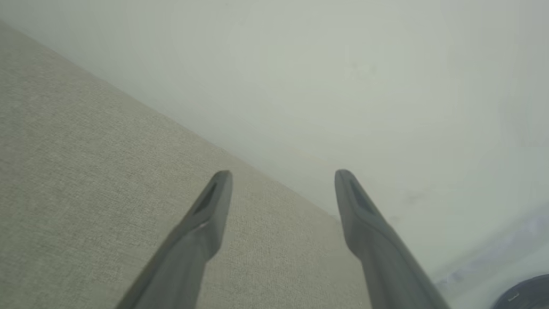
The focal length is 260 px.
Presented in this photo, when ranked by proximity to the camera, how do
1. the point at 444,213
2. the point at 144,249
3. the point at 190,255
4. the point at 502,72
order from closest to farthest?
1. the point at 190,255
2. the point at 144,249
3. the point at 502,72
4. the point at 444,213

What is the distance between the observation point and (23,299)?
157 millimetres

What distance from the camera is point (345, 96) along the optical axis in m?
0.636

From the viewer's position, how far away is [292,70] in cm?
59.4

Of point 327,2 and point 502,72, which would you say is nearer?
point 327,2

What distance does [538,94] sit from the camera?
0.683m

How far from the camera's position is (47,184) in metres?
0.218

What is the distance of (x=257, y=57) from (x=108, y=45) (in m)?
0.300

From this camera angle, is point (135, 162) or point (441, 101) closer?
point (135, 162)

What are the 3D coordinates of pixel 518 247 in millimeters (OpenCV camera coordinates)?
(1090, 420, 1054)

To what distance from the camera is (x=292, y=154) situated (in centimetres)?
70.3

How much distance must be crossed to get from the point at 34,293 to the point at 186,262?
0.168 meters

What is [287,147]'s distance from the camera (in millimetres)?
691

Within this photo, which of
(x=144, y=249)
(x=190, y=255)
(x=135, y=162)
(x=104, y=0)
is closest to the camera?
(x=190, y=255)

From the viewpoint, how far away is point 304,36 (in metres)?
0.561

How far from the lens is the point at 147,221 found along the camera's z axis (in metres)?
0.249

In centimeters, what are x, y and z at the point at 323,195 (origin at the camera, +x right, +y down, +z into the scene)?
(14.6, 12.4, 78.5)

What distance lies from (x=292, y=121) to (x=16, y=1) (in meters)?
0.592

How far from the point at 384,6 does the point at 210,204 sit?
623 millimetres

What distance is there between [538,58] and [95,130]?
993 millimetres

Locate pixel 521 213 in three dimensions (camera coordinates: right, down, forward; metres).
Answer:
(0.974, 0.233, 0.937)

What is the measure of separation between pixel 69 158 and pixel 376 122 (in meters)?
0.636

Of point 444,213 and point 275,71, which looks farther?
point 444,213
